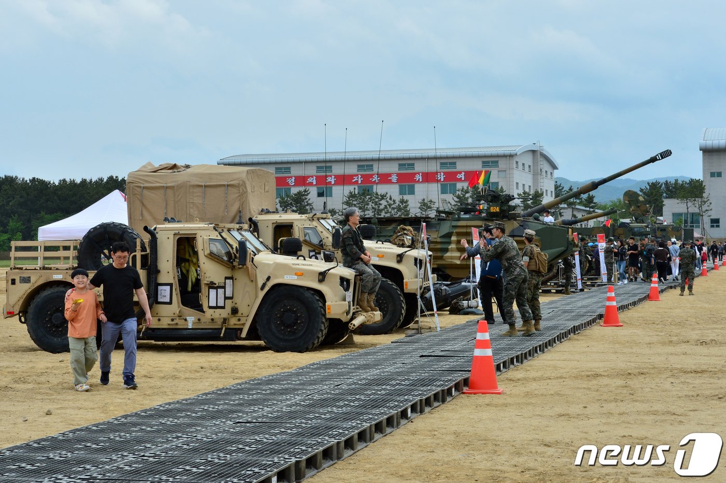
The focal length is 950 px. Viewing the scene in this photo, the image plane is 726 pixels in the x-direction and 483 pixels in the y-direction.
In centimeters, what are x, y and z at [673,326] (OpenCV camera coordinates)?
(609, 167, 1852)

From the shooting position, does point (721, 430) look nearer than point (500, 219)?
Yes

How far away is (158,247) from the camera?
1435 cm

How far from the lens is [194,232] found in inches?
565

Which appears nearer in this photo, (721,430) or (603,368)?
(721,430)

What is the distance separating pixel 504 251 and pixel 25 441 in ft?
29.1

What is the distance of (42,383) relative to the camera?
1139 centimetres

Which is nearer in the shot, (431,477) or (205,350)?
(431,477)

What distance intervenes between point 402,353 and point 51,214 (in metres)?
68.3

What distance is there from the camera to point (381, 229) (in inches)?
999

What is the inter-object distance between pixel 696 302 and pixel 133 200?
50.9ft

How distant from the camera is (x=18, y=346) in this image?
15.9 m

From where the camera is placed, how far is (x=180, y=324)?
46.9 feet

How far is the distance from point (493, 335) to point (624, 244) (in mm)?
25676

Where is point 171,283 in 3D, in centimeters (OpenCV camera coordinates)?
(-289, 64, 1432)

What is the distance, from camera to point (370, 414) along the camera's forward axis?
827 cm

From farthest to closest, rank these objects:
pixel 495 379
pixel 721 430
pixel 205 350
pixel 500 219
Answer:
pixel 500 219 > pixel 205 350 > pixel 495 379 > pixel 721 430

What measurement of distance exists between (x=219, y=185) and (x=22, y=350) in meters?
5.32

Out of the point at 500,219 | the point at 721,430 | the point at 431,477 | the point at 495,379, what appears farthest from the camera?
the point at 500,219

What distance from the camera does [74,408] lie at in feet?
31.3

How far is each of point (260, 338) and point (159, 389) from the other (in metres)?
3.61

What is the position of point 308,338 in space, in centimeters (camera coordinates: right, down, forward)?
(-79, 141, 1379)

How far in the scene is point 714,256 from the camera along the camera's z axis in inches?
2480
